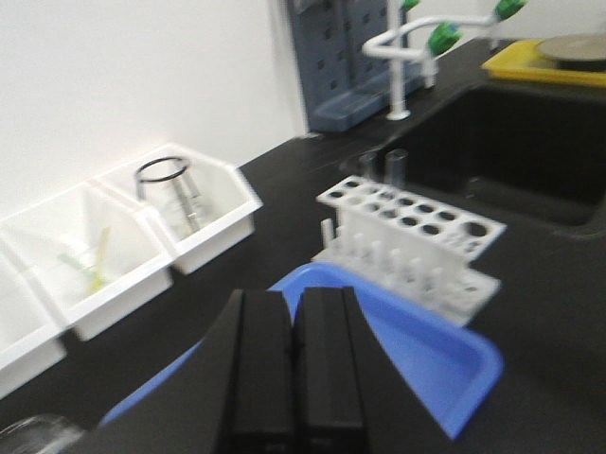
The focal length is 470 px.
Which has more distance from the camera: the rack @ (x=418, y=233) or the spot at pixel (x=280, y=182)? The spot at pixel (x=280, y=182).
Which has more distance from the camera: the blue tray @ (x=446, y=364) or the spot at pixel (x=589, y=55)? The spot at pixel (x=589, y=55).
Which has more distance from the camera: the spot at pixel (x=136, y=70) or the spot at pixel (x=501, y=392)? The spot at pixel (x=136, y=70).
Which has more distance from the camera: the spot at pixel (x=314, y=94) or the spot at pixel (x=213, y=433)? The spot at pixel (x=314, y=94).
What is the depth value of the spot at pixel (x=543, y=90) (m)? 1.074 metres.
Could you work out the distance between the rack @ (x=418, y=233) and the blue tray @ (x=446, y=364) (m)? 0.142 metres.
